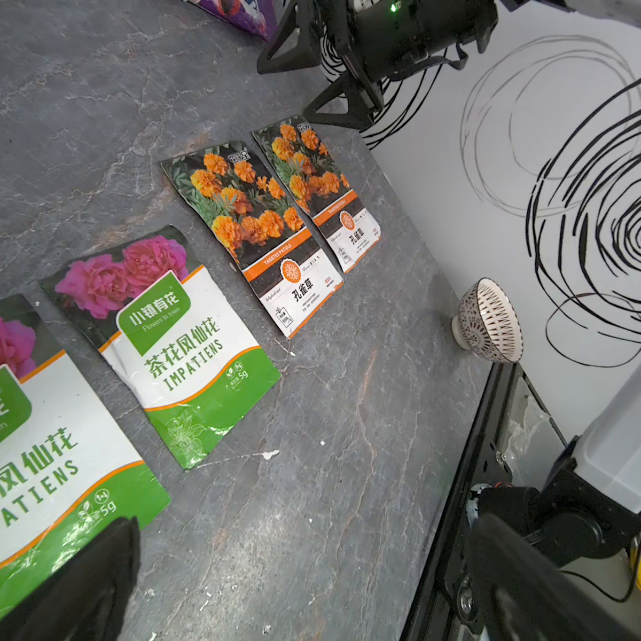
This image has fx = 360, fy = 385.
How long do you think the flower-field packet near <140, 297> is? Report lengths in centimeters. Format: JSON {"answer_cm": 14.7}
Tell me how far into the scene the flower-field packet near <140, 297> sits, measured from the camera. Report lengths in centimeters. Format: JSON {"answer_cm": 25.1}
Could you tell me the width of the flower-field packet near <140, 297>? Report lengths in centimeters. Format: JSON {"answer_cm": 9.8}
